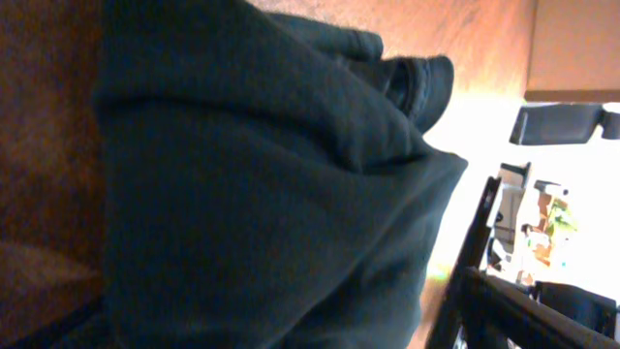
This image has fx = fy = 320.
Need the left-right offset of the dark garment @ (281,182) wrt the fingertips. [cm]
left 0.6 cm
Tell me whether the dark garment @ (281,182) is above or below the gripper axis in the wrist view, and how far. [cm]
up 3.8 cm
How far does the camera sit from the dark garment @ (281,182) (cm)?
around 7.5 cm
